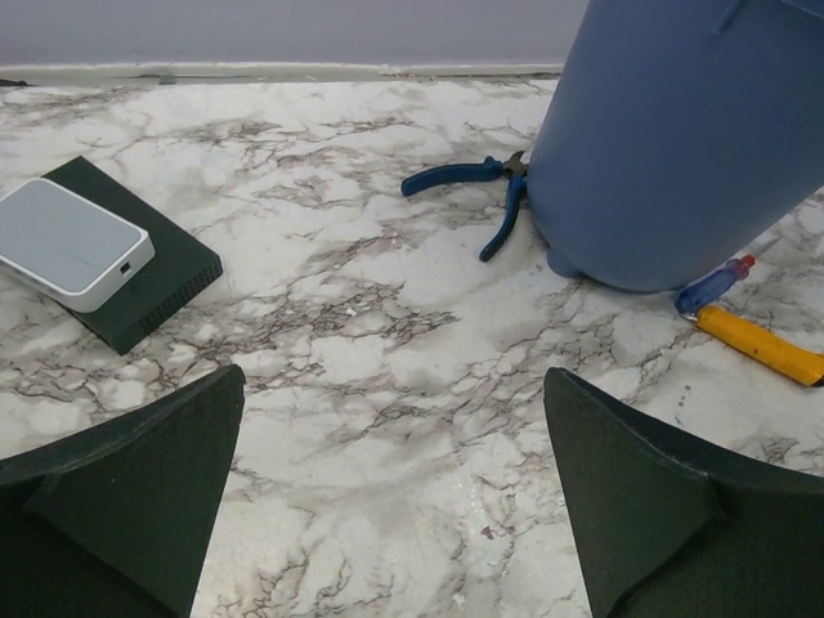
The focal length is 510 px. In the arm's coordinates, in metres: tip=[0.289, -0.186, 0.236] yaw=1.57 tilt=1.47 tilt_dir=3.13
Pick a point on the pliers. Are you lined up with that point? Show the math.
Pliers: pixel (491, 170)
Where the gripper would land if it went straight down: (342, 529)
Error right in the image ≈ 0.120 m
Error up in the image ≈ 0.342 m
Image right, in the arm's axes = (cos(yaw), sin(yaw)) = (cos(1.57), sin(1.57)) = (0.001, 1.000)
Image up, in the arm's axes = (-sin(yaw), cos(yaw)) = (-1.000, 0.001)
Move = error right * image right + error up * image up = 0.120 * (0.001, 1.000) + 0.342 * (-1.000, 0.001) = (-0.342, 0.120) m
Target = tip + move = (0.289, -0.186) + (-0.342, 0.120) = (-0.053, -0.066) m
Distance to move = sqrt((-0.342)^2 + 0.120^2) = 0.362 m
Lined up (within 0.02 m)? 0.362 >= 0.02, so no
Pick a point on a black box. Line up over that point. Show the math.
Black box: pixel (182, 269)
Where the gripper would land if it went straight down: (342, 529)
Error right in the image ≈ -0.137 m
Error up in the image ≈ 0.173 m
Image right, in the arm's axes = (cos(yaw), sin(yaw)) = (cos(1.57), sin(1.57)) = (0.001, 1.000)
Image up, in the arm's axes = (-sin(yaw), cos(yaw)) = (-1.000, 0.001)
Move = error right * image right + error up * image up = -0.137 * (0.001, 1.000) + 0.173 * (-1.000, 0.001) = (-0.173, -0.137) m
Target = tip + move = (0.289, -0.186) + (-0.173, -0.137) = (0.116, -0.323) m
Distance to move = sqrt((-0.173)^2 + (-0.137)^2) = 0.221 m
Lined up to begin with (within 0.02 m)? 0.221 >= 0.02, so no
